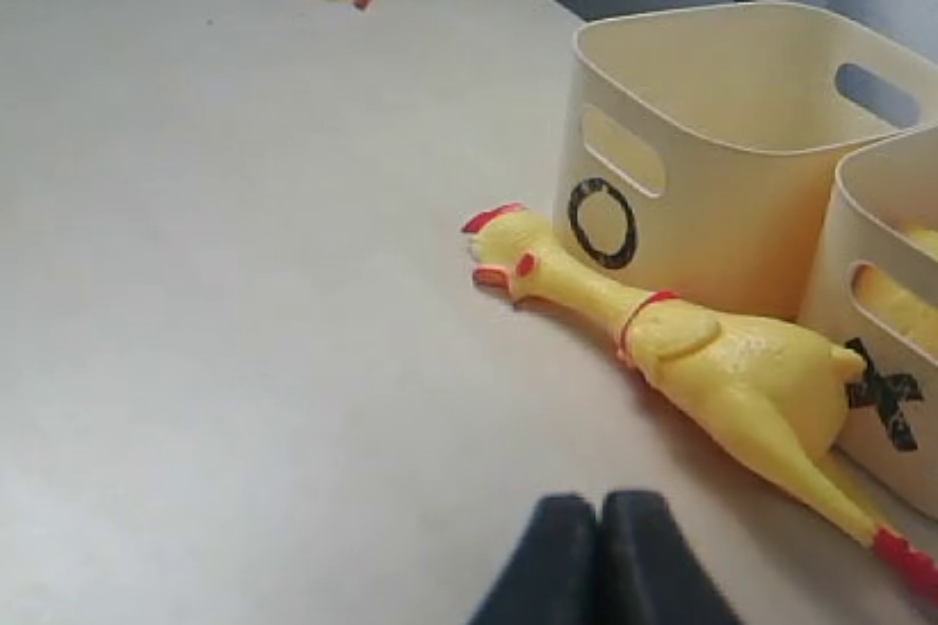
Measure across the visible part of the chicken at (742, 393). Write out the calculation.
True span ≈ 7.1 cm
Endpoints: (712, 437), (791, 325)
Span in the image = √((791 − 712)² + (437 − 325)²) = 137 px
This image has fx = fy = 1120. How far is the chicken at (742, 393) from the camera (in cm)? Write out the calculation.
Depth = focal length × true span ÷ span in the image = 1120 × 7.1 ÷ 137 = 58.0 cm
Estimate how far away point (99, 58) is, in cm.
85.0
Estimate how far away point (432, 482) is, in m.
0.551
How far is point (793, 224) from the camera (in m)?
0.628
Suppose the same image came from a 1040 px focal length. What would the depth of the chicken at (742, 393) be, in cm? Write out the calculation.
Depth = focal length × true span ÷ span in the image = 1040 × 7.1 ÷ 137 = 53.9 cm
